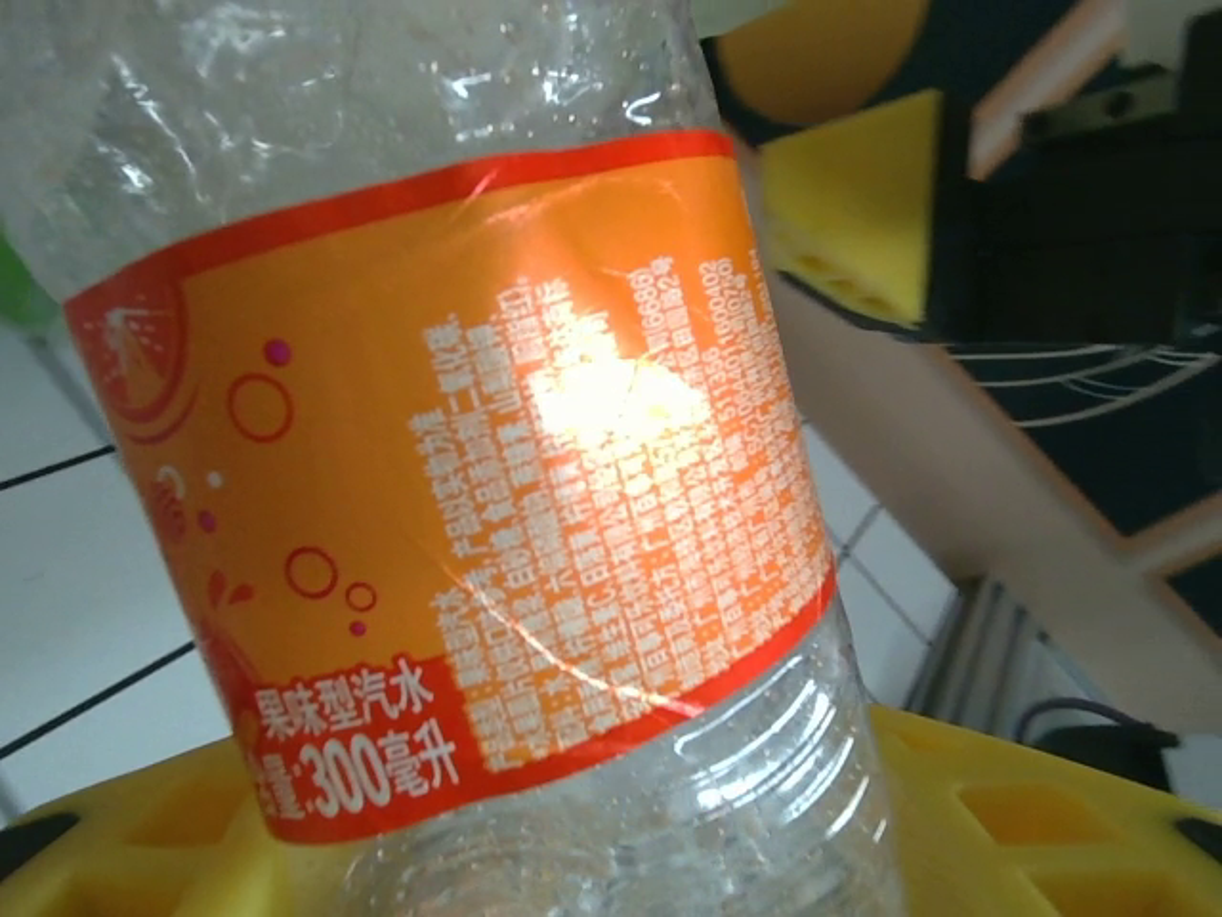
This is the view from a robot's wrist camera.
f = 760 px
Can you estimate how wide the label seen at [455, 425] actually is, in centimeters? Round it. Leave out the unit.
5

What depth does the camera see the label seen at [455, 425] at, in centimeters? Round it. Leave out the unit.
5

